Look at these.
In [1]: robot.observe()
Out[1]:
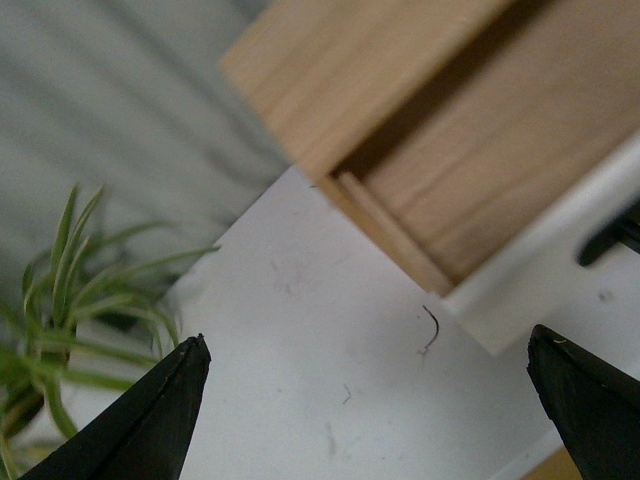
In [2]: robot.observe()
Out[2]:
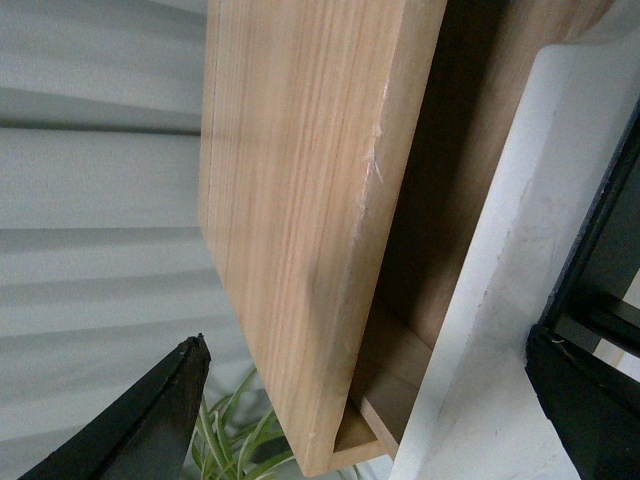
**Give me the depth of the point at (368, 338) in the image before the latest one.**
43 centimetres.

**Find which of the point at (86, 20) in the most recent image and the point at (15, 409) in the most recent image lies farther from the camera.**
The point at (15, 409) in the most recent image.

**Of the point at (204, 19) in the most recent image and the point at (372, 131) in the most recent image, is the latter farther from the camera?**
Nope.

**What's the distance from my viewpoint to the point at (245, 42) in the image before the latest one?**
41 centimetres.

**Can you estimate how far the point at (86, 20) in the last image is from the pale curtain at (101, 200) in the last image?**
16 centimetres.

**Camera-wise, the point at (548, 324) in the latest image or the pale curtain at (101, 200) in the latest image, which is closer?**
The point at (548, 324) in the latest image.

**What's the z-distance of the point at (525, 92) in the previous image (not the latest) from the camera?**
28 centimetres.

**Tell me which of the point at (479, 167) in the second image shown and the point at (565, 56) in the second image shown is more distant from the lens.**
The point at (479, 167) in the second image shown.

